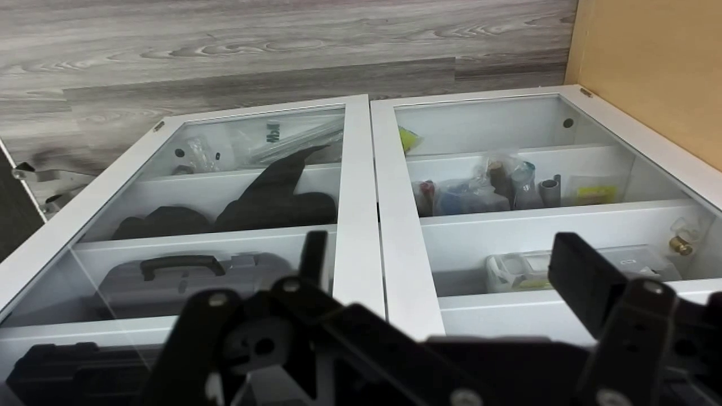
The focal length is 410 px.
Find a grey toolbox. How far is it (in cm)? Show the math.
Position in the image: (146, 288)
Edge pixels: (97, 292), (288, 274)
Size in pixels = √((288 - 97)² + (292 - 274)²) = 192 px
Physical size ≈ 33.3 cm
Depth = focal length × physical size / size in pixels = 410 × 33.3 / 192 = 71.1 cm
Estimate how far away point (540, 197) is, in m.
0.988
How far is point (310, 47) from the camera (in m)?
1.265
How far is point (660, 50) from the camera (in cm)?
89.4
